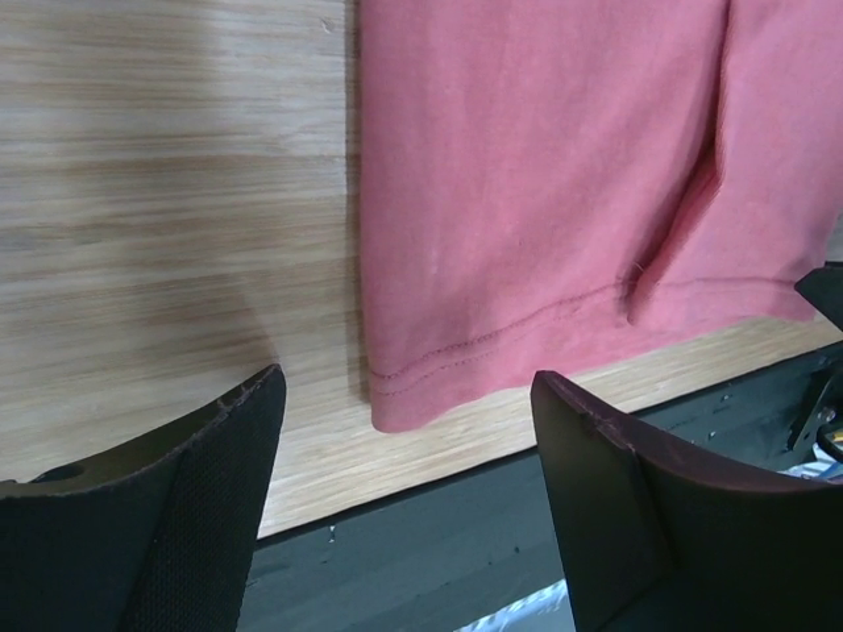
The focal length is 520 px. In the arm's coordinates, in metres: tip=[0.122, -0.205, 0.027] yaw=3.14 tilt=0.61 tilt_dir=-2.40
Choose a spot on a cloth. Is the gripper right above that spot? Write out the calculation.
Cloth: at (601, 183)
Where the gripper would land: (398, 367)
Offset right in the picture ≈ 0.079 m
Offset up in the picture ≈ 0.046 m
Picture right, in the arm's axes = (cos(yaw), sin(yaw)) = (cos(3.14), sin(3.14)) = (-1.000, 0.002)
Picture up, in the arm's axes = (-sin(yaw), cos(yaw)) = (-0.002, -1.000)
Move = offset right · picture right + offset up · picture up = 0.079 · (-1.000, 0.002) + 0.046 · (-0.002, -1.000) = (-0.079, -0.046) m
Goal = tip + move = (0.122, -0.205) + (-0.079, -0.046) = (0.043, -0.251) m
Length of the move = √((-0.079)² + (-0.046)²) = 0.091 m
Lined up (within 0.02 m)? 0.091 ≥ 0.02, so no
